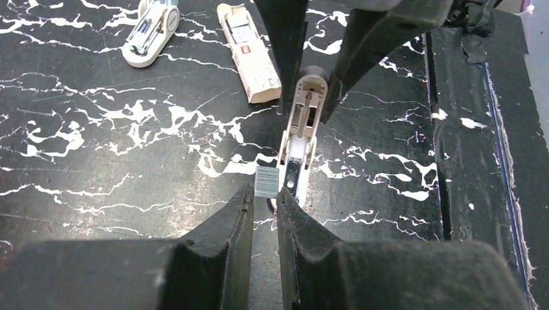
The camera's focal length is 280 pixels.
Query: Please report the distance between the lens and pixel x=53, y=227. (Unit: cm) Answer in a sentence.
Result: Relative to the camera, pixel x=53, y=227 sits at a depth of 19.6 centimeters.
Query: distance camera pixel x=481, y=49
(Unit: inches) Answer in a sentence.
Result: Pixel x=481, y=49 lies at roughly 12.9 inches from the camera.
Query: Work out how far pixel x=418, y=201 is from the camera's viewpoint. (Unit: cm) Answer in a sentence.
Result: Pixel x=418, y=201 has a depth from the camera of 24.7 centimeters.
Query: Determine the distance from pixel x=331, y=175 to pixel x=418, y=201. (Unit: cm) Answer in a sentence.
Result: A straight line from pixel x=331, y=175 to pixel x=418, y=201 would be 8.2 centimeters long.
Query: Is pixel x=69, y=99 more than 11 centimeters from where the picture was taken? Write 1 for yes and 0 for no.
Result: 1
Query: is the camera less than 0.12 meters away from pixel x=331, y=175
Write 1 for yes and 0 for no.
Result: 0
